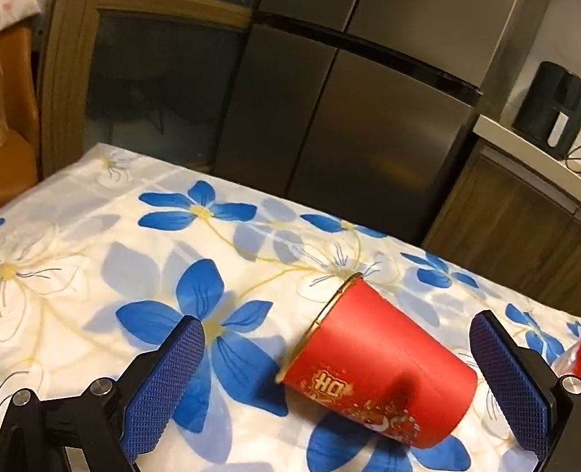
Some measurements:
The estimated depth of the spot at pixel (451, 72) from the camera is 0.58 meters.
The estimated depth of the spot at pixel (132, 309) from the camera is 0.17 meters.
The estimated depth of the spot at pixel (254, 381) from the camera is 0.16 meters.
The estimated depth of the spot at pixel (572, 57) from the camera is 0.78 meters.
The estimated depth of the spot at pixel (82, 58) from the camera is 0.62 meters.
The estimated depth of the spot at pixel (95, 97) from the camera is 0.73 meters.
